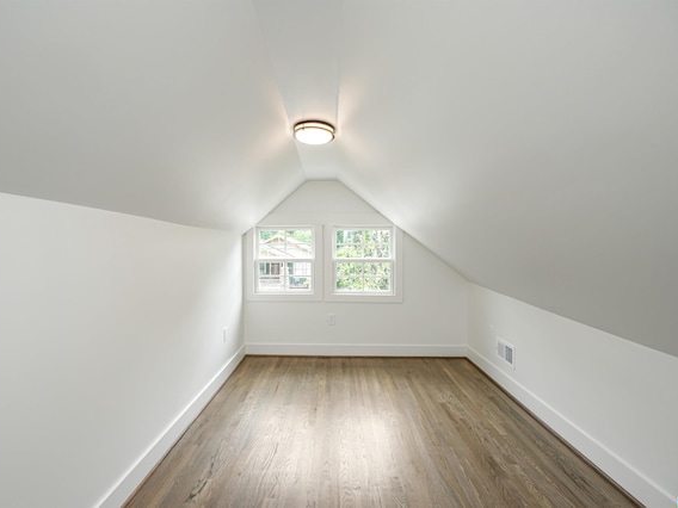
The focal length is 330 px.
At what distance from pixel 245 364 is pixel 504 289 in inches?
111

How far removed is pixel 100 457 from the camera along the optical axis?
4.97 feet

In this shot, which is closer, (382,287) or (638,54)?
(638,54)

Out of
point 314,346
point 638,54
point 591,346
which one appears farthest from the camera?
point 314,346

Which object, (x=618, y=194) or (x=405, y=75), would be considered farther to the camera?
(x=405, y=75)

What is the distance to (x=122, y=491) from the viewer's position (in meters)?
1.67

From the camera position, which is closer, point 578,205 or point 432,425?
point 578,205

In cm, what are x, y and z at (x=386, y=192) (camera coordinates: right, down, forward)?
(38, -51, 272)

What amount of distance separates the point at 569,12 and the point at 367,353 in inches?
150

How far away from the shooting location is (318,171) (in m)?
3.44

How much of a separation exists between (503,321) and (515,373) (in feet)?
1.59

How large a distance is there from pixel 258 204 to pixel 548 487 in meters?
3.02

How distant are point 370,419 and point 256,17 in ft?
8.74

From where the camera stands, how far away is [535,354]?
2735 mm

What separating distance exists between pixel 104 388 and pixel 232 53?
1600mm

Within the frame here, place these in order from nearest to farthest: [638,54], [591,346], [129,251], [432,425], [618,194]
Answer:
[638,54] < [618,194] < [129,251] < [591,346] < [432,425]

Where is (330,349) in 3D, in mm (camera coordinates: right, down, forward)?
(-119, 1181, 4022)

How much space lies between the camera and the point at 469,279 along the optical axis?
384 centimetres

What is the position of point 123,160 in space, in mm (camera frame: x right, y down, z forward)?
(-798, -346, 1177)

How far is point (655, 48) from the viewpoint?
1.91 feet

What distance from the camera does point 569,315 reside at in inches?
84.4

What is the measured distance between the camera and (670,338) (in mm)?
1463

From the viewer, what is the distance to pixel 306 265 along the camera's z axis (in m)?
4.14
